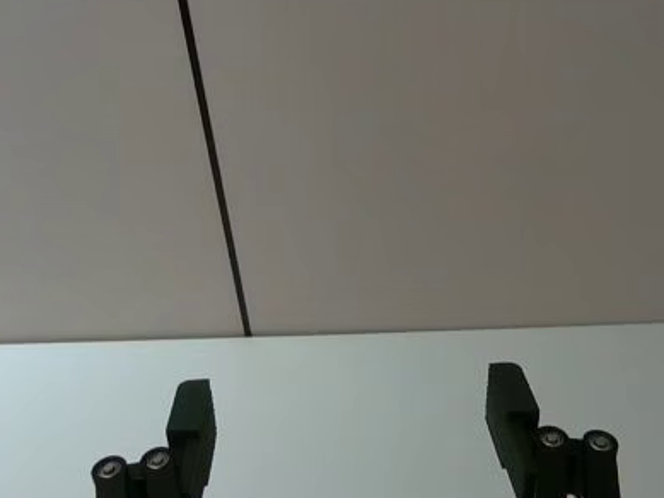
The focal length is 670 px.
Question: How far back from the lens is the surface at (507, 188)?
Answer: The depth is 0.359 metres.

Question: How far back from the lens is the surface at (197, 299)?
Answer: The depth is 0.426 metres.

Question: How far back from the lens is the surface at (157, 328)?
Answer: The depth is 0.446 metres.

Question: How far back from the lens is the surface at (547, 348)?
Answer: The depth is 0.424 metres.

